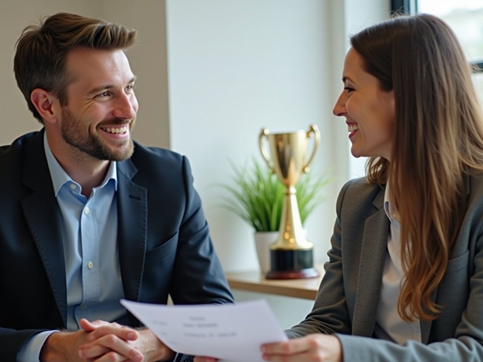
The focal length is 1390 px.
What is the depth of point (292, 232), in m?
2.914
